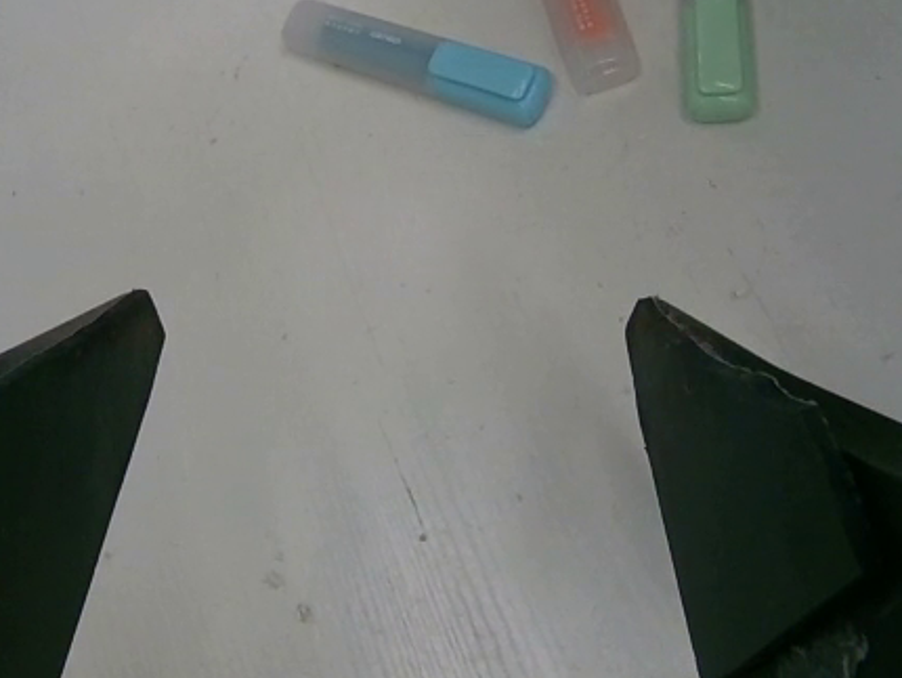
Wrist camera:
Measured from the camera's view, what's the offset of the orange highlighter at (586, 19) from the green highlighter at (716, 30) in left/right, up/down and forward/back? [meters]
left: 0.042 m, then up: 0.008 m, then forward: 0.018 m
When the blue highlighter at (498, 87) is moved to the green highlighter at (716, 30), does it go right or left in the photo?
right
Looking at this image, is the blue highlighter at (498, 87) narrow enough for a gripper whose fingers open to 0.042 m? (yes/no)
yes
